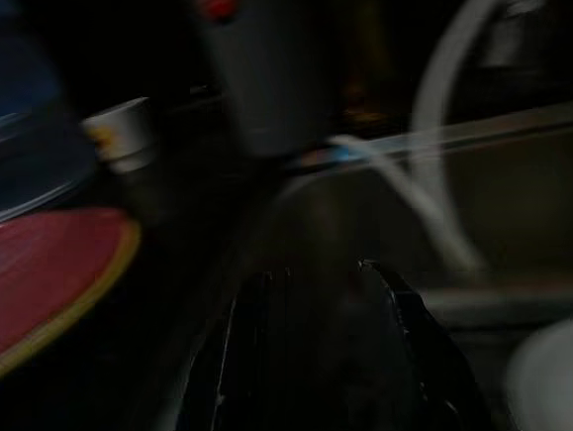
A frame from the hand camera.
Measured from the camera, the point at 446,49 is two hundred eighty-eight millimetres away.
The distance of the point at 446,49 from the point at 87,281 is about two hundred eighty-nine millimetres.
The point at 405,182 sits four hundred one millimetres from the camera.
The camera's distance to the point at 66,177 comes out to five hundred thirty-one millimetres.
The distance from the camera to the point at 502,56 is three hundred eighty-six millimetres.
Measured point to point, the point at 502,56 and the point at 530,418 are three hundred twenty-one millimetres apart.
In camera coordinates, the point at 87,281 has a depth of two hundred forty millimetres.
